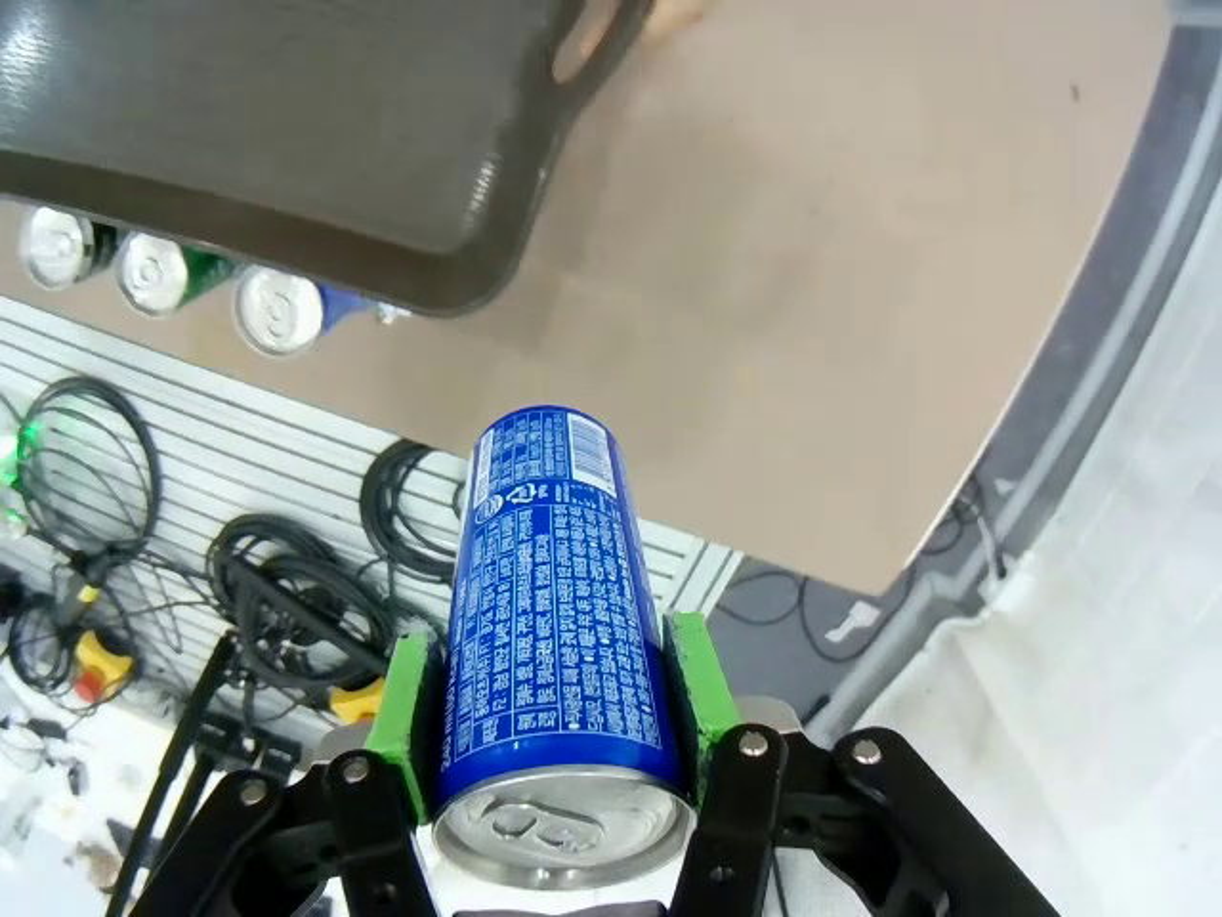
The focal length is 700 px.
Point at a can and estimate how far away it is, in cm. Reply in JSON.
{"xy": [558, 782], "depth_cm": 10.3}
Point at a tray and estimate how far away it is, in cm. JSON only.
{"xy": [363, 144], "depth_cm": 25.5}
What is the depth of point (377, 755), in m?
0.10
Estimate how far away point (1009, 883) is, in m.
0.07
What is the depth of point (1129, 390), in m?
1.39
